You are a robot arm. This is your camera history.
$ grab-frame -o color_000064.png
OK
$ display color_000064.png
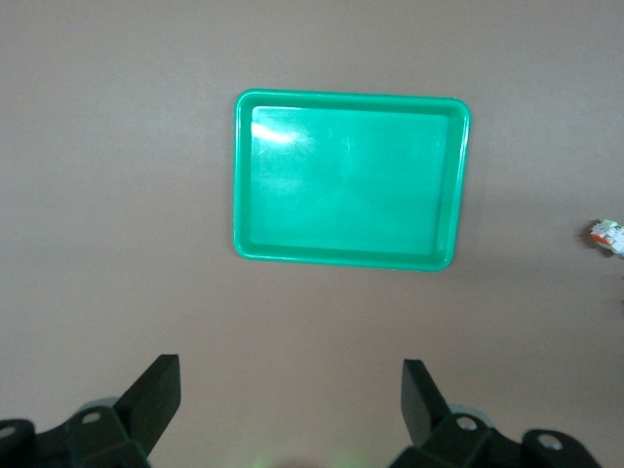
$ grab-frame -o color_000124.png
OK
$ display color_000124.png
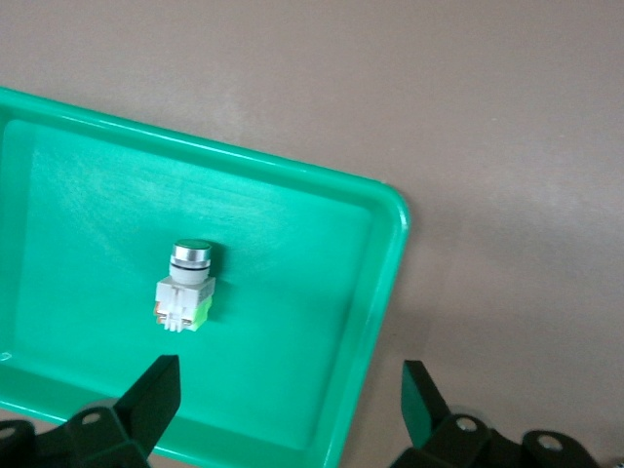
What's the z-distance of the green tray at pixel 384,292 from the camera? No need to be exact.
Approx. 0.26 m
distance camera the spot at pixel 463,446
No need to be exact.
Approx. 0.10 m
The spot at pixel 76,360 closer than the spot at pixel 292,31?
Nope
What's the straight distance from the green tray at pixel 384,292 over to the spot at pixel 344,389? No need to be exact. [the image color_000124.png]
Approx. 0.08 m
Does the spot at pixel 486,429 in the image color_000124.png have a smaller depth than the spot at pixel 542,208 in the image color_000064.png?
Yep
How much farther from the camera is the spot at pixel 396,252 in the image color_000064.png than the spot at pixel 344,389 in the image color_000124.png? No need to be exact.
0.32 m
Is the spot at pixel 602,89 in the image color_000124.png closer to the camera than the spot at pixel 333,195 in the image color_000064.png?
Yep
